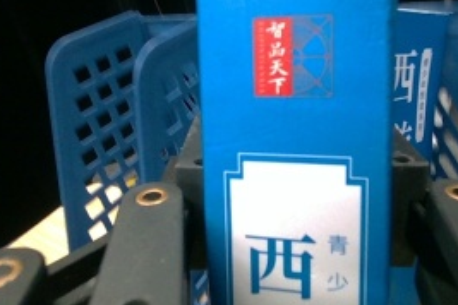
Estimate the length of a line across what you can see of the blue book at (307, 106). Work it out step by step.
Actual size ≈ 3.3 cm
Opposite edges: (203, 106), (390, 106)
Size in the image = 390 - 203 = 187 px
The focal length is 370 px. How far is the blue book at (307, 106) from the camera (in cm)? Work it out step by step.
Distance from the camera = focal length × actual size / size in the image = 370 × 3.3 / 187 = 6.5 cm
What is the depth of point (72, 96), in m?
0.250
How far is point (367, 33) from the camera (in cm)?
6.3
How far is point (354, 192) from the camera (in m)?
0.067
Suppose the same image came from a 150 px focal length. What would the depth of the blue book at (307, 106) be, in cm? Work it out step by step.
Distance from the camera = focal length × actual size / size in the image = 150 × 3.3 / 187 = 2.6 cm
